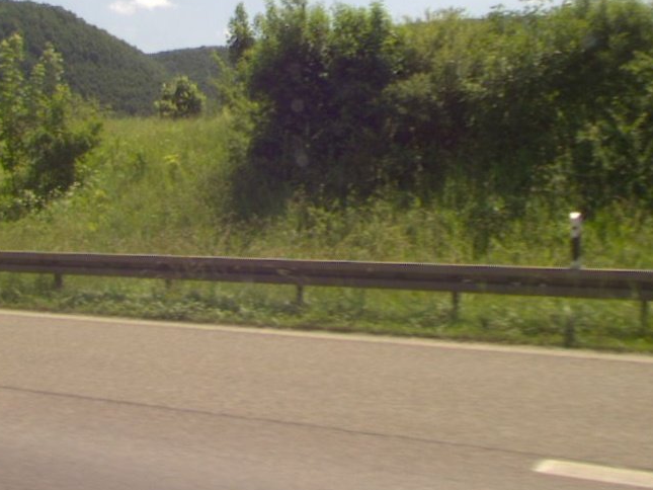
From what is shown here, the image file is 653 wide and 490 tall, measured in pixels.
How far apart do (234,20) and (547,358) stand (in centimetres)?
2595

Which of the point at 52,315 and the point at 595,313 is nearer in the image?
the point at 595,313

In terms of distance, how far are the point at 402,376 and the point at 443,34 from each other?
10.7m

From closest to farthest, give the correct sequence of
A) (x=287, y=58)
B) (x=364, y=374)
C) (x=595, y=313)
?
(x=364, y=374)
(x=595, y=313)
(x=287, y=58)

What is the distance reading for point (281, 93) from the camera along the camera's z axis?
19.0 meters

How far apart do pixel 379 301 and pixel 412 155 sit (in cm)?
585

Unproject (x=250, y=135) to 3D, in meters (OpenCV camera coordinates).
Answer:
(-1.58, -2.16, 20.29)

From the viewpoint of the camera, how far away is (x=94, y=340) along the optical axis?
10805 millimetres

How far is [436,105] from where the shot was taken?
1748 centimetres

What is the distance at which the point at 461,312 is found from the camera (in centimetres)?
1165

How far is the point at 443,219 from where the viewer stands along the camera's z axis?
15.9 metres

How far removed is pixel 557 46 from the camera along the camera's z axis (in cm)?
1701

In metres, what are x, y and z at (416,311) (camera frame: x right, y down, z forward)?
(1.03, 0.74, 11.93)

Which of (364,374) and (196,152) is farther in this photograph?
(196,152)

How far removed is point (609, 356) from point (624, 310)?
0.83m

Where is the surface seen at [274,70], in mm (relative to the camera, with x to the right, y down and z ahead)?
(-1012, -3219, 18981)

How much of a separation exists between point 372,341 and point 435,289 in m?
1.08

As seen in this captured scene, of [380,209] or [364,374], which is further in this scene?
[380,209]

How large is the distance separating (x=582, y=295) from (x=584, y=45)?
6.81 m

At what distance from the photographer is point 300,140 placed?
60.4ft

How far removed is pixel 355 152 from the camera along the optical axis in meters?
18.3

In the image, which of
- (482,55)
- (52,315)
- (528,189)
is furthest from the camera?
(482,55)

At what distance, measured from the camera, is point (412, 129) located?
58.6 ft
